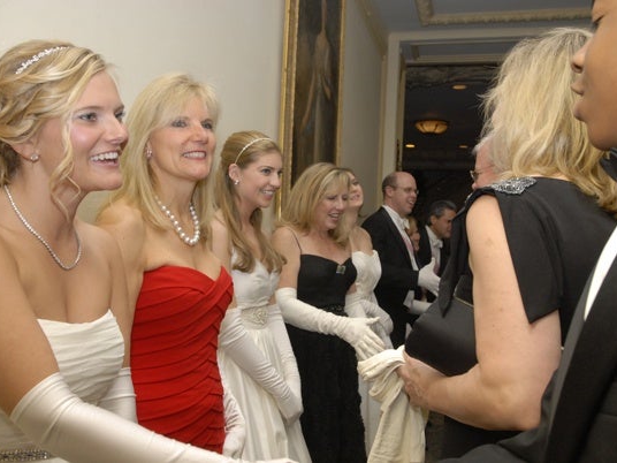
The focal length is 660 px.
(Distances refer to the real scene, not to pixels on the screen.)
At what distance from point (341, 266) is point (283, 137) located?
3.31ft

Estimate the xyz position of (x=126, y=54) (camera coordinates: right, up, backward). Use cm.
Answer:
(-73, 70, -260)

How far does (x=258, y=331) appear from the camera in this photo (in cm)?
311

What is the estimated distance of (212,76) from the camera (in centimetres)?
340

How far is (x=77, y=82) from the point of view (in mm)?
1572

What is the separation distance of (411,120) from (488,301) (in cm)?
1351

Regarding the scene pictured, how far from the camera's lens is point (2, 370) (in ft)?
4.32

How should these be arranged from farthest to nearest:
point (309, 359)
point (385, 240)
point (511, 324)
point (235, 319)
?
point (385, 240) → point (309, 359) → point (235, 319) → point (511, 324)

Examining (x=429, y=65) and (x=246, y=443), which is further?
(x=429, y=65)

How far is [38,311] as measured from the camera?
1478mm

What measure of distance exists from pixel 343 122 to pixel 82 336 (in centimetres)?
524

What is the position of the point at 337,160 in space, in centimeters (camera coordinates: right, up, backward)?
(27, 65, -605)

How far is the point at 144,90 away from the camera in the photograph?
242 cm

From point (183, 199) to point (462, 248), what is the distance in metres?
1.30

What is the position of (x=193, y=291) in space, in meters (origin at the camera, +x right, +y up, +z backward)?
(-0.38, -0.20, -2.18)

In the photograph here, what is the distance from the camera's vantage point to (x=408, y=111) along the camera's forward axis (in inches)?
541

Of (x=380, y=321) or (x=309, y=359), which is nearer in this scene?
(x=309, y=359)

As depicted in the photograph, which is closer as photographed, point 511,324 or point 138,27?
point 511,324

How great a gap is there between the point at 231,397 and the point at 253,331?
2.26 ft

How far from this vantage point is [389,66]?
8900 millimetres

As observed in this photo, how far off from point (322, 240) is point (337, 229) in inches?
6.0

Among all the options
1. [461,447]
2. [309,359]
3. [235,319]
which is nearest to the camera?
[461,447]

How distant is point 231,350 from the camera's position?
2.66 meters
